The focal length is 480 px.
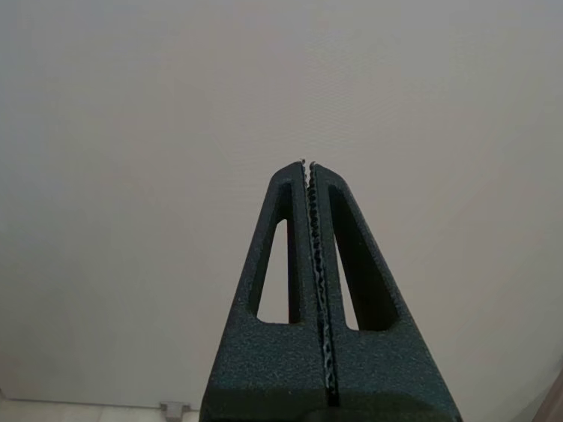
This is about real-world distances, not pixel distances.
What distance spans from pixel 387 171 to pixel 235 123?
169mm

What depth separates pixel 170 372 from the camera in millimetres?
777

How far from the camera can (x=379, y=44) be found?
0.441 metres

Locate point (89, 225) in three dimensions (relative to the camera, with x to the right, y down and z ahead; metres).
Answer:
(-0.241, 0.018, 0.597)

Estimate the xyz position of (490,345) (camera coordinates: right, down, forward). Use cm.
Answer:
(28.8, 18.5, 68.0)

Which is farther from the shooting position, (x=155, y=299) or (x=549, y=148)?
(x=155, y=299)

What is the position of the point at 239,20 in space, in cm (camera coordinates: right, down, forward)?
(-3.9, -17.3, 43.6)

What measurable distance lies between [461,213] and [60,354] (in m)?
0.649

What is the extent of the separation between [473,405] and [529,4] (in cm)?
60.7

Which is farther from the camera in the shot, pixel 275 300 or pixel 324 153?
pixel 275 300

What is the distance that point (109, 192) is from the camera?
56.3 cm

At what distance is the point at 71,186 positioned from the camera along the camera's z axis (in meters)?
0.562

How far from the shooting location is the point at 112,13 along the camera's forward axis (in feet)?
1.439

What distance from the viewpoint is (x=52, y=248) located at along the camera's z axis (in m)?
0.628

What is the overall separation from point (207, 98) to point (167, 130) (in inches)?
2.32

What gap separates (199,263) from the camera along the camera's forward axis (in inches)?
24.55

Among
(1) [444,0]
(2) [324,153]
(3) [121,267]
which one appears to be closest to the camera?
(1) [444,0]

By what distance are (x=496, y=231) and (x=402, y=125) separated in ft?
0.588

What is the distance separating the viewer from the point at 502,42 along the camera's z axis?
432mm

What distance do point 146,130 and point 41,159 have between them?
137 mm

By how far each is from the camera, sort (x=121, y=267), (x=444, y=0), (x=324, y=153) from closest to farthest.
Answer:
(x=444, y=0) → (x=324, y=153) → (x=121, y=267)

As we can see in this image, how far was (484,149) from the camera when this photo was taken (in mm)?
498

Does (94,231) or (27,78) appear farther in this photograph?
(94,231)
